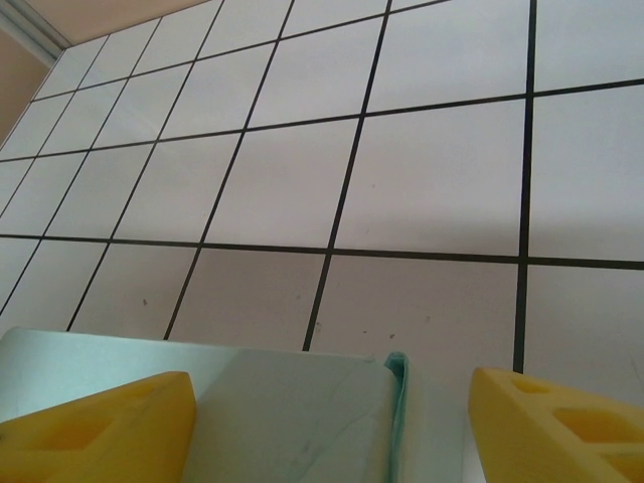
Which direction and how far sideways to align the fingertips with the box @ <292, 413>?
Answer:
The arm's lateral step to align the jaws with the box @ <292, 413> is 0.8 centimetres left.
